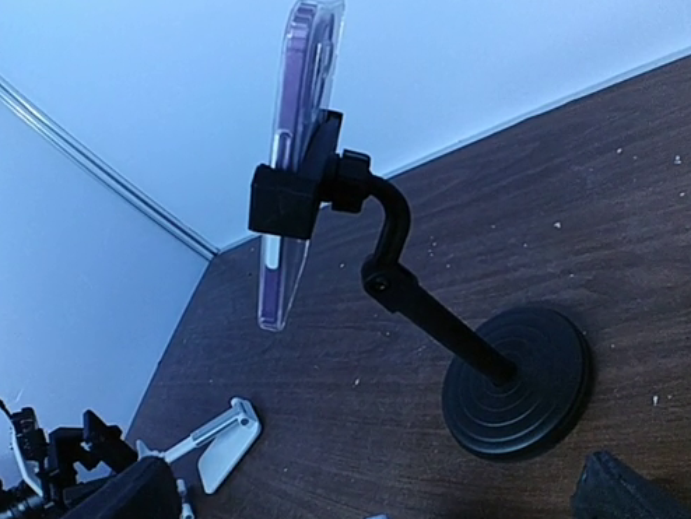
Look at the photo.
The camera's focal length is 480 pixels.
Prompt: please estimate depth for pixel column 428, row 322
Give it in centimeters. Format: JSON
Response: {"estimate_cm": 24.9}

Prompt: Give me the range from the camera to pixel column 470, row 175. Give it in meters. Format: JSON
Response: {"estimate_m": 0.488}

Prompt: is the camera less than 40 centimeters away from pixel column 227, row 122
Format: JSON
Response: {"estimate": false}

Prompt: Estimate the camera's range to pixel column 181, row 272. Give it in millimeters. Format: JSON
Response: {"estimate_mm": 997}

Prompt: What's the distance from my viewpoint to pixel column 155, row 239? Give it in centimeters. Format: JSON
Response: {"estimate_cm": 97.3}

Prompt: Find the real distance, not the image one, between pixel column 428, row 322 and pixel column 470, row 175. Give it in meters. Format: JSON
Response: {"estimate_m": 0.282}

